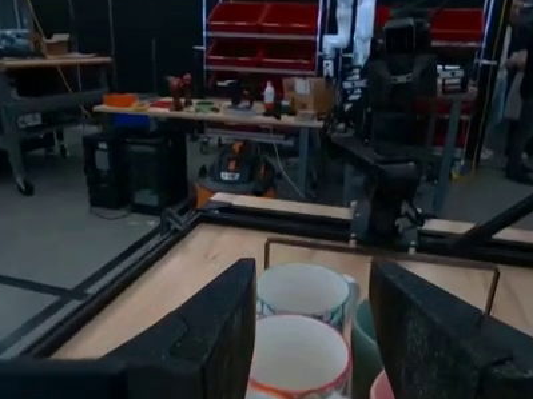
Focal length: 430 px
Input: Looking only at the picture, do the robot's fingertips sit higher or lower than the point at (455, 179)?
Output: The robot's fingertips are lower in the picture.
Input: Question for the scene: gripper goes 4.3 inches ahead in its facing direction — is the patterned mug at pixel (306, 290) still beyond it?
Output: Yes.
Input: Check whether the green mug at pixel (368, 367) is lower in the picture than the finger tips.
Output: Yes.
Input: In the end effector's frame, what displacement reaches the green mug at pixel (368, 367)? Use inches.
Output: In the end effector's own frame, reaching the green mug at pixel (368, 367) takes a move of 2.2 inches right, 6.9 inches down and 6.9 inches forward.
